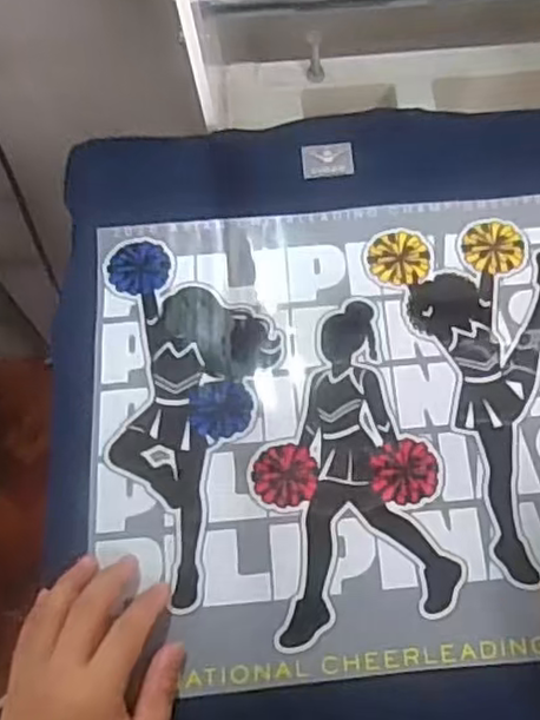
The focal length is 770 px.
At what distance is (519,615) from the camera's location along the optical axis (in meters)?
0.466

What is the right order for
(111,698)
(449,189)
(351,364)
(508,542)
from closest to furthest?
1. (111,698)
2. (508,542)
3. (351,364)
4. (449,189)

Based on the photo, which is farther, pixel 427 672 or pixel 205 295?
pixel 205 295

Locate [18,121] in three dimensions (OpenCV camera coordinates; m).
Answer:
(-0.298, -0.285, 0.973)

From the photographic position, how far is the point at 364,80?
82.4 cm

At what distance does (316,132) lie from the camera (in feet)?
2.173

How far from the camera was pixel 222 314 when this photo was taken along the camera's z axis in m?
0.581

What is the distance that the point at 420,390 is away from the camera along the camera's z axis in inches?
21.16

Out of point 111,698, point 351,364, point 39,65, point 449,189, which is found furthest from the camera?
point 39,65

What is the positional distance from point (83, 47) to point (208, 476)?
588mm

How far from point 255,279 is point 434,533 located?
0.233 meters

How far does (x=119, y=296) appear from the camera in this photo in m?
0.592

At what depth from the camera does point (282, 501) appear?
0.514 meters

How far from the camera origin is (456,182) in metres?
0.630

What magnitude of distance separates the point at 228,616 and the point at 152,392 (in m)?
0.166

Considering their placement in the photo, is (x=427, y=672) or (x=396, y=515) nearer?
(x=427, y=672)

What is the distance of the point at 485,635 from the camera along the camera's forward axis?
0.463 meters

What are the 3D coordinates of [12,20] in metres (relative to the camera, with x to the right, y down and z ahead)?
(-0.274, -0.365, 0.878)

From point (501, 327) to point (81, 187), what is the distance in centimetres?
35.6

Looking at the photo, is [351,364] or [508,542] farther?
[351,364]

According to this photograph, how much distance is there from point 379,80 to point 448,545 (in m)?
0.530

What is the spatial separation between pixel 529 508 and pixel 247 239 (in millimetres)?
291

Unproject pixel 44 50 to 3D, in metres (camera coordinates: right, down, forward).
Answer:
(-0.248, -0.344, 0.903)
